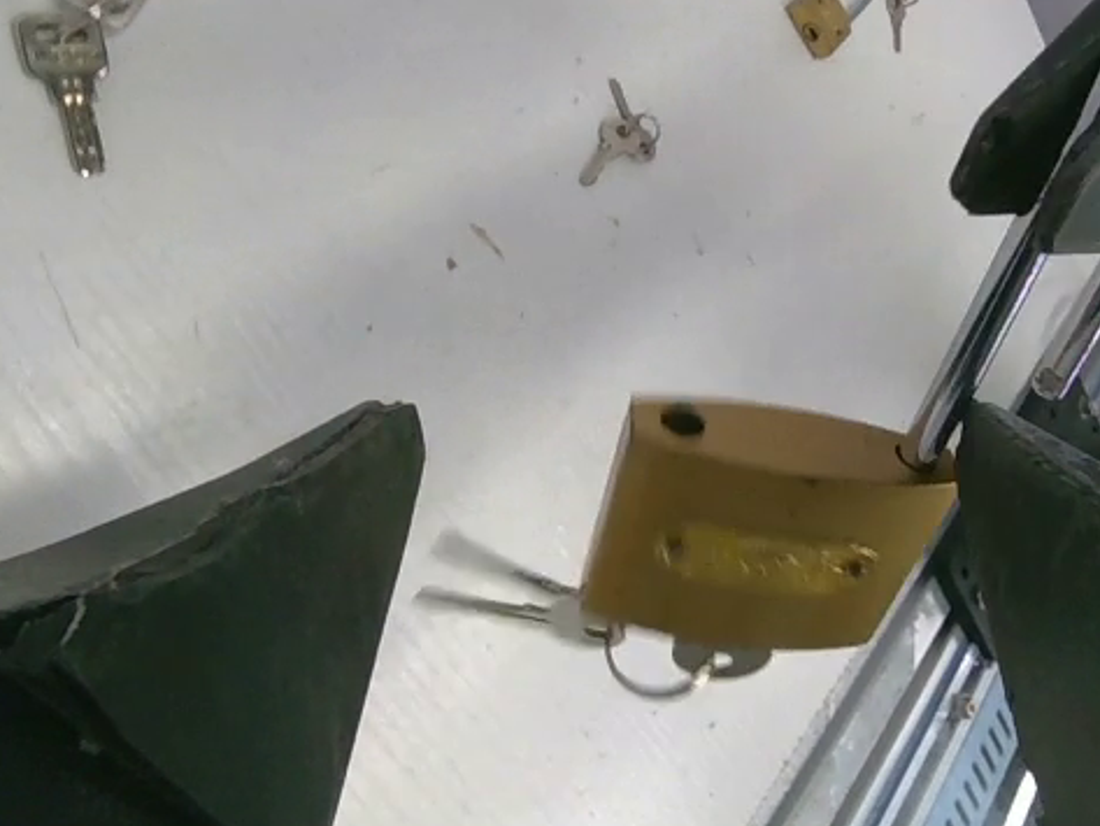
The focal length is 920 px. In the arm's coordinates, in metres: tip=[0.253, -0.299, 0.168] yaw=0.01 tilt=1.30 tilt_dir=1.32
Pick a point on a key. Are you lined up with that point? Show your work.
Key: at (63, 52)
Spot straight below the gripper: (683, 422)
Gap right in the picture ≈ -0.084 m
Gap up in the picture ≈ 0.101 m
Picture right, in the arm's axes = (cos(yaw), sin(yaw)) = (cos(0.01), sin(0.01)) = (1.000, 0.010)
Picture up, in the arm's axes = (-sin(yaw), cos(yaw)) = (-0.010, 1.000)
Move = gap right · picture right + gap up · picture up = -0.084 · (1.000, 0.010) + 0.101 · (-0.010, 1.000) = (-0.085, 0.100) m
Goal = tip + move = (0.253, -0.299) + (-0.085, 0.100) = (0.168, -0.199) m
Length of the move = √((-0.085)² + 0.100²) = 0.131 m
Lined up (within 0.02 m)? 0.131 ≥ 0.02, so no
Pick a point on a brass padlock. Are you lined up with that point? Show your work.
Brass padlock: at (756, 524)
Spot straight below the gripper: (683, 422)
Gap right in the picture ≈ 0.012 m
Gap up in the picture ≈ -0.016 m
Picture right, in the arm's axes = (cos(yaw), sin(yaw)) = (cos(0.01), sin(0.01)) = (1.000, 0.010)
Picture up, in the arm's axes = (-sin(yaw), cos(yaw)) = (-0.010, 1.000)
Move = gap right · picture right + gap up · picture up = 0.012 · (1.000, 0.010) + (-0.016) · (-0.010, 1.000) = (0.012, -0.016) m
Goal = tip + move = (0.253, -0.299) + (0.012, -0.016) = (0.265, -0.315) m
Length of the move = √(0.012² + (-0.016)²) = 0.02000 m
Lined up (within 0.02 m)? 0.02000 ≥ 0.02, so no
